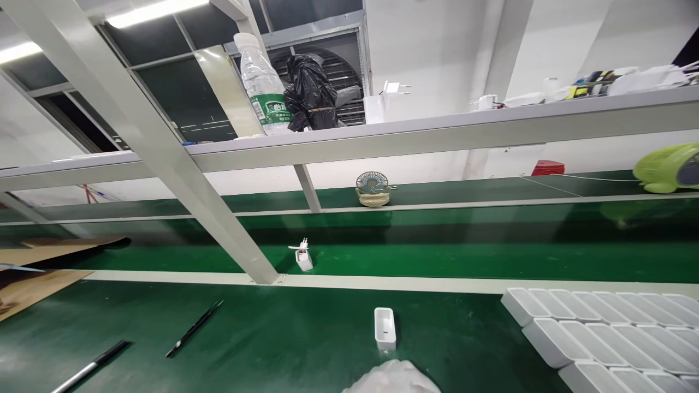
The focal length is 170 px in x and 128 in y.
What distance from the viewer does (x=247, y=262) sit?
407 millimetres

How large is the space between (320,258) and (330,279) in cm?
10.1

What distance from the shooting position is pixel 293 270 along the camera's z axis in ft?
1.665

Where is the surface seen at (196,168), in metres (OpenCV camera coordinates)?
(-0.269, -0.066, 0.293)

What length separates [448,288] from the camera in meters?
0.387

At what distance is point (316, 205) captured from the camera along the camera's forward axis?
0.838m

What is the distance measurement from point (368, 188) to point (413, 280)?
1.744 feet

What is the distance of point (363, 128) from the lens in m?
0.225

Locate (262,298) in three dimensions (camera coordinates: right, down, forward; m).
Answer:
(-0.224, 0.331, 0.423)

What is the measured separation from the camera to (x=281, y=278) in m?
0.476

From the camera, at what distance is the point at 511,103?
284 mm

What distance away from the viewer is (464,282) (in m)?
0.403

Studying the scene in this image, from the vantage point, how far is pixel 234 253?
1.254ft

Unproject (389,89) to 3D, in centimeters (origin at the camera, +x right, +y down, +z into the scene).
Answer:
(5.7, -22.2, 26.5)
